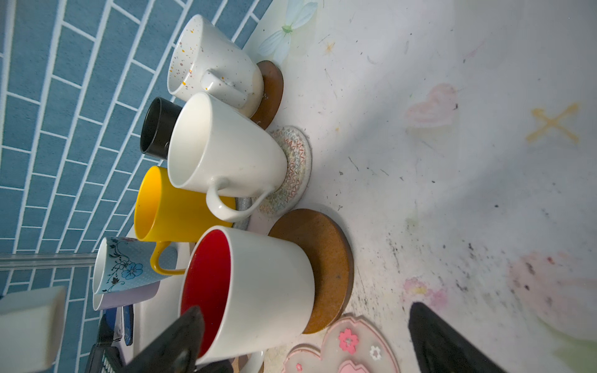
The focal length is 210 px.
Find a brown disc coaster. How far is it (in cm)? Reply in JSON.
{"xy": [303, 227], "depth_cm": 21.3}
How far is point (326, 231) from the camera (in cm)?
19.6
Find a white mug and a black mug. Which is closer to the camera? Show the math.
White mug: pixel (212, 66), depth: about 23.1 cm
Black mug: pixel (156, 139), depth: about 28.2 cm
Compare the depths: 23.1 < 28.2
Answer: white mug
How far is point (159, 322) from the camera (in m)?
0.409
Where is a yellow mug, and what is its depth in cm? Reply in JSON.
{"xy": [173, 215], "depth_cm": 22.7}
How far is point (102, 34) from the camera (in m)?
0.334
